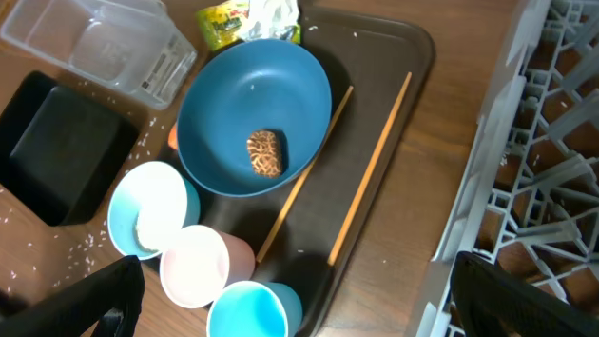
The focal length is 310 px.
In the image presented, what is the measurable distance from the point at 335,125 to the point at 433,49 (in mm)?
147

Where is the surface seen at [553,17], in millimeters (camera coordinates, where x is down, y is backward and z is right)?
(-157, -323, 266)

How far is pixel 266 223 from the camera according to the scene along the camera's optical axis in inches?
14.61

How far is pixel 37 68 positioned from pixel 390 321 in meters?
0.77

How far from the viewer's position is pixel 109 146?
17.23 inches

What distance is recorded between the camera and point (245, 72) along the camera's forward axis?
419 mm

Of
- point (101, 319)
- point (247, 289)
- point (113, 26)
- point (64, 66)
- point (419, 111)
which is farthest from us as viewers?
point (113, 26)

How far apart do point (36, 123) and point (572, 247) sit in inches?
31.04

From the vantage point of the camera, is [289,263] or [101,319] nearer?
[101,319]

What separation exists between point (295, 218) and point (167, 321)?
20.7 cm

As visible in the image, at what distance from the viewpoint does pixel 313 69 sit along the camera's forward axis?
0.36m

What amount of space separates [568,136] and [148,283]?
1.655ft

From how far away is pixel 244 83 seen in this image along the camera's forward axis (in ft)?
1.40

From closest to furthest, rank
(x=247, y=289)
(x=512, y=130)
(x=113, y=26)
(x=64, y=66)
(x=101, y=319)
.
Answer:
1. (x=101, y=319)
2. (x=247, y=289)
3. (x=512, y=130)
4. (x=64, y=66)
5. (x=113, y=26)

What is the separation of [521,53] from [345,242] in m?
0.23

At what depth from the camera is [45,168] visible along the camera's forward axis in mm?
513

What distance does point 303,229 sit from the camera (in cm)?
35.6

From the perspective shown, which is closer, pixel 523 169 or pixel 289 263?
pixel 523 169

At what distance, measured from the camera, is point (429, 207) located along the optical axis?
1.070 feet

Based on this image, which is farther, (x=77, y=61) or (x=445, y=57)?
(x=77, y=61)

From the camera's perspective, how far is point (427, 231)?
1.053ft

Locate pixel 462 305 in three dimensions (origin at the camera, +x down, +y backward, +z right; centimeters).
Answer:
(3.9, -8.7, 4.6)

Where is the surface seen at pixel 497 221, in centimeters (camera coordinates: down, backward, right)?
(5.1, -29.7, 19.0)
